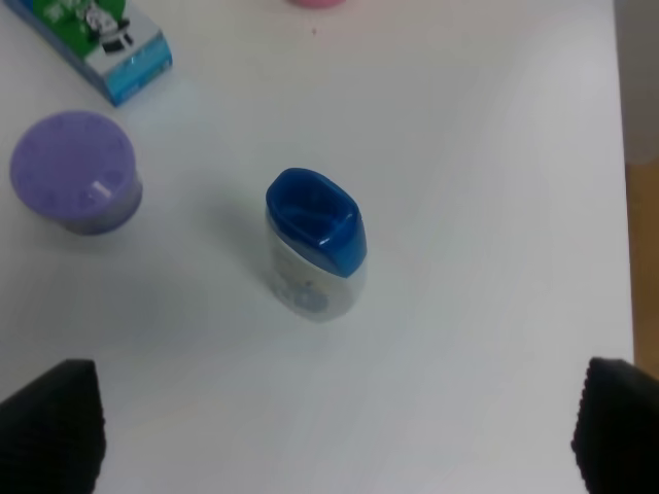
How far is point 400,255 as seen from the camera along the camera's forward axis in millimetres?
454

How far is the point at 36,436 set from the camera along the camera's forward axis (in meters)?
0.090

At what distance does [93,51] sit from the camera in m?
0.435

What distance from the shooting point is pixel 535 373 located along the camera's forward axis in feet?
1.426

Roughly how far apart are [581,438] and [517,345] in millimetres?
329

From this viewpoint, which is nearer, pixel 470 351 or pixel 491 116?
pixel 470 351

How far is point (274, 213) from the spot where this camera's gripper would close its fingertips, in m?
0.173

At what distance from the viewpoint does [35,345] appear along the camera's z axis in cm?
41.6

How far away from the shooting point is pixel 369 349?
43.1 centimetres

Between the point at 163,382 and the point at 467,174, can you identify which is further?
the point at 467,174

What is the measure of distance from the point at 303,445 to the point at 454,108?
0.922 ft

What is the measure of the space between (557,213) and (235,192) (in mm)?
244

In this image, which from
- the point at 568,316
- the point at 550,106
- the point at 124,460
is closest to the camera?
the point at 124,460

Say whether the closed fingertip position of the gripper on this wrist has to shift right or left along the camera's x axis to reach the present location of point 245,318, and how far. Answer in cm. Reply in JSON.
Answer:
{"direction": "left", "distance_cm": 6.1}

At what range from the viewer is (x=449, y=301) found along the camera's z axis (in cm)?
44.6

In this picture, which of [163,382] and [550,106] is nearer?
[163,382]

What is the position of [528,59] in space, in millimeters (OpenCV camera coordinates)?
(166, -158, 515)

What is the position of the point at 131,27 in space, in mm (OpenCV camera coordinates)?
(-138, -158, 442)

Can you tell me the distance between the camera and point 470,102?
0.498 metres

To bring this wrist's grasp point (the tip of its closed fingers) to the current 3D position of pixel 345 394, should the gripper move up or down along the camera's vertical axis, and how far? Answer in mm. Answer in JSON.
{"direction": "down", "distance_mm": 67}

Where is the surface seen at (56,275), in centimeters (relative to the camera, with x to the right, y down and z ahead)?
(-18.7, 1.7, 43.1)

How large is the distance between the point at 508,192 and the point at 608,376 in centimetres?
38.0

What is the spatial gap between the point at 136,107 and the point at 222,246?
5.09 inches

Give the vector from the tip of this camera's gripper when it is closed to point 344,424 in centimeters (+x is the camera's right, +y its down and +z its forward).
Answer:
(0.7, 8.5, 29.5)

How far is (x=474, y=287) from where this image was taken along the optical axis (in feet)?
1.478

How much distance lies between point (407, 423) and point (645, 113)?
0.870 meters

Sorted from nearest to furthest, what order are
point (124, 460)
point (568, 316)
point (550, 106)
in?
point (124, 460)
point (568, 316)
point (550, 106)
